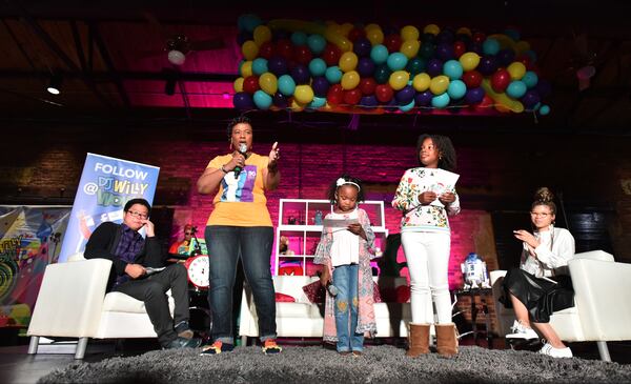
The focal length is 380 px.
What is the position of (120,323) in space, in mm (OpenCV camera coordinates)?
(-1393, 939, 2699)

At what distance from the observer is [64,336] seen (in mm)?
2604

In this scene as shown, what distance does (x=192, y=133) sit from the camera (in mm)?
7496

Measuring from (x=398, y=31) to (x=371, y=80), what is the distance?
2.27 feet

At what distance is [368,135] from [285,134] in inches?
65.2

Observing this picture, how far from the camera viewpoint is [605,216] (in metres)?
7.31

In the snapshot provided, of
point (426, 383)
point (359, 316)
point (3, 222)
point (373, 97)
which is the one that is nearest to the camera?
point (426, 383)

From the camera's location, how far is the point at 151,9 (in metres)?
4.40

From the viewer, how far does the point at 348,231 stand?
2.63m

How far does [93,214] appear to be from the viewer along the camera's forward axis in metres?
4.39

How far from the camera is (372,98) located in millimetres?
4246

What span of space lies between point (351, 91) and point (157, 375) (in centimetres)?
340

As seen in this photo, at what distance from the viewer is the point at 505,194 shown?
7.43 m

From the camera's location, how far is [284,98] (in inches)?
165

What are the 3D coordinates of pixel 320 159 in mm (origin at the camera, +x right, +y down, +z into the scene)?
(93, -642, 7438)

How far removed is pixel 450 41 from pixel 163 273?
3.79 metres

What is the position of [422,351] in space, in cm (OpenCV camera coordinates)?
(63, 94, 222)

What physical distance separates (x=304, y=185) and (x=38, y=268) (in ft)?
14.8

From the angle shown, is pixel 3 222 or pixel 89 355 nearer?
pixel 89 355

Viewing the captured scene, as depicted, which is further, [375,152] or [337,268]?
[375,152]

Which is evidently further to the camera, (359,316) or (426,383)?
(359,316)

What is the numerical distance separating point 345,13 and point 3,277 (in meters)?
6.24

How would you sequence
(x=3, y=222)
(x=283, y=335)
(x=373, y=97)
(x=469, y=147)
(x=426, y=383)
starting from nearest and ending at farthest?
(x=426, y=383)
(x=283, y=335)
(x=373, y=97)
(x=3, y=222)
(x=469, y=147)
